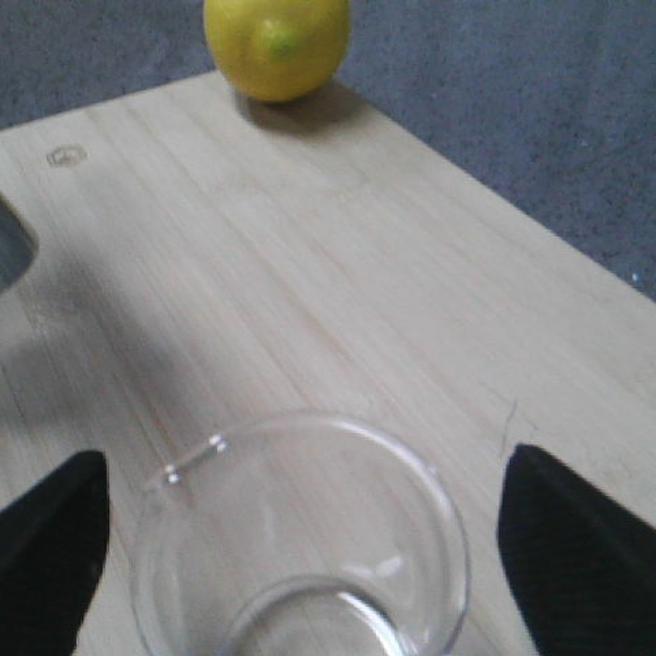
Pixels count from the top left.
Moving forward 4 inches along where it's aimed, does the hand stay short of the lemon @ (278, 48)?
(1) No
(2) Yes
(2) Yes
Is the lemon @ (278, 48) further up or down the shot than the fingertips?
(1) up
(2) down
(1) up
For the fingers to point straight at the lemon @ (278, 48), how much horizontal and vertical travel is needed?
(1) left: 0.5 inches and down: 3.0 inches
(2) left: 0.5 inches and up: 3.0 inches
(2) left: 0.5 inches and up: 3.0 inches
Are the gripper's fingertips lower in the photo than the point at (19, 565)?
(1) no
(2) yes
(1) no
